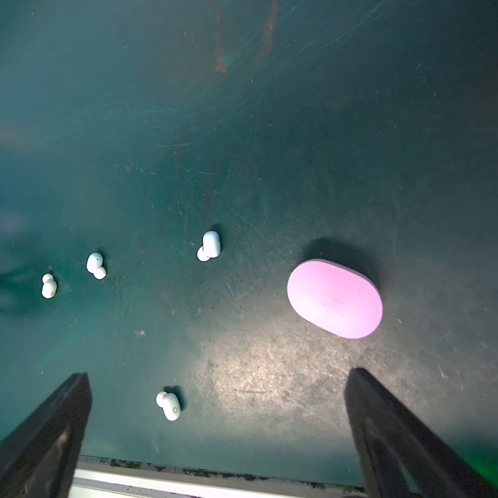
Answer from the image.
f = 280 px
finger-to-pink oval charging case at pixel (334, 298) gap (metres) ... 0.117
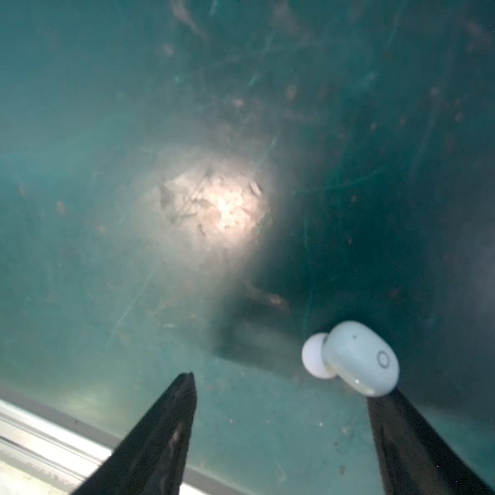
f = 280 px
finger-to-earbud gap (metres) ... 0.028
